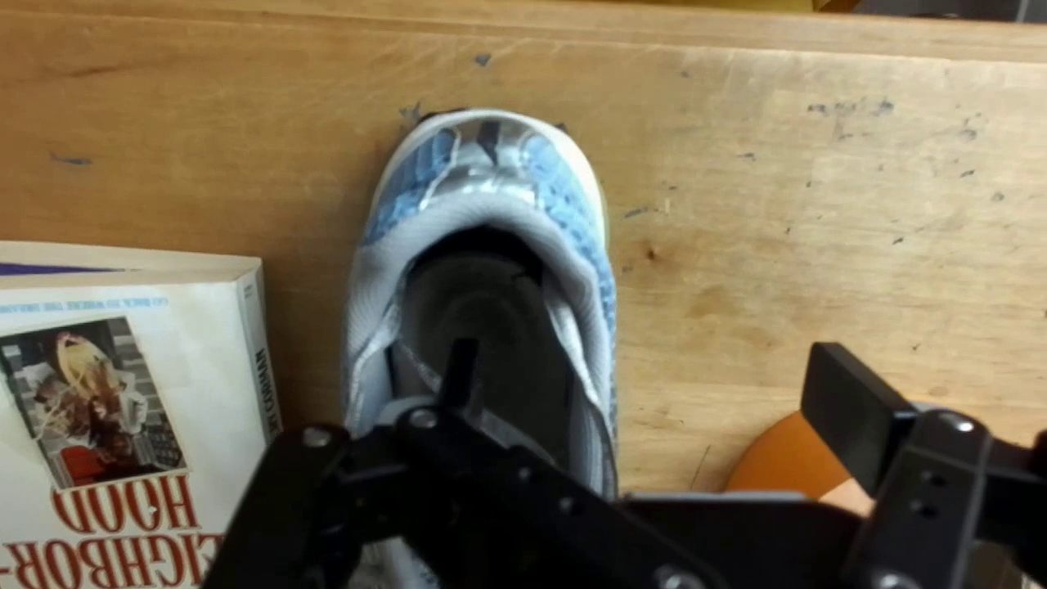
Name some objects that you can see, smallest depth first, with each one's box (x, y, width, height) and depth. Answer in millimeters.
- white paperback book: [0, 241, 281, 348], 198 mm
- orange round object: [726, 411, 146, 103], 235 mm

